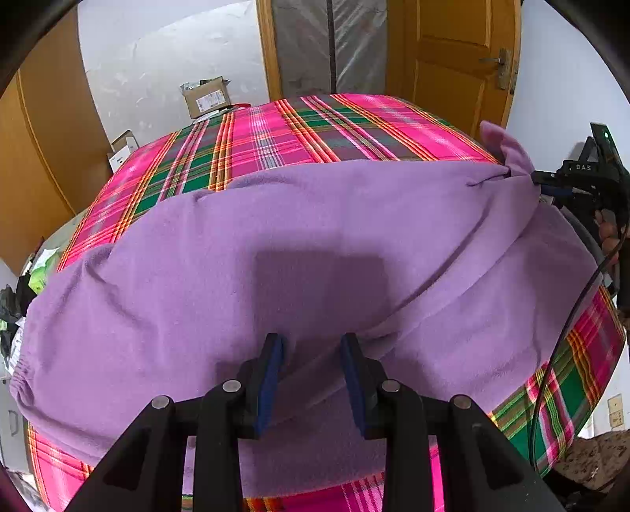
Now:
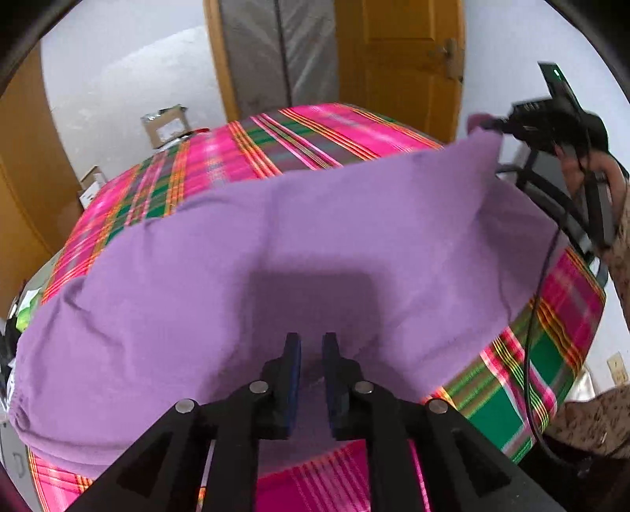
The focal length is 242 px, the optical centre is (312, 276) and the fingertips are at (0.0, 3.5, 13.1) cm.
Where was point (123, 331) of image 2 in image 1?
[154, 311]
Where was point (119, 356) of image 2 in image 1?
[148, 339]
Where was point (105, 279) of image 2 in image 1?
[137, 252]
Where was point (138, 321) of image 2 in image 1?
[176, 302]
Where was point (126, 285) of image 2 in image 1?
[163, 261]
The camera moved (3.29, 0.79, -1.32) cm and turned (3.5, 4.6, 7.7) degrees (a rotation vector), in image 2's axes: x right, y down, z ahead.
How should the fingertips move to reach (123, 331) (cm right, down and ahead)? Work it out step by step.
Same point in image 1: (154, 311)
Lens distortion: too large to triangulate
Depth by eye ≈ 13.7 cm
Right of the camera ≈ -14.2 cm
Down from the camera ≈ 4.1 cm
From the fingertips = (right, down, depth) − fingertips = (-14.2, 4.1, 13.7) − (0.0, 3.5, 13.1) = (-14.2, 0.6, 0.6) cm
If I closed now, would that point be between the fingertips? no
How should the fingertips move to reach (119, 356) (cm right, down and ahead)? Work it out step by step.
Same point in image 1: (148, 339)
Lens distortion: too large to triangulate
Depth by eye ≈ 13.1 cm
Right of the camera ≈ -14.4 cm
Down from the camera ≈ 5.9 cm
From the fingertips = (right, down, depth) − fingertips = (-14.4, 5.9, 13.1) − (0.0, 3.5, 13.1) = (-14.4, 2.4, 0.0) cm
If I closed now, would that point be between the fingertips? no
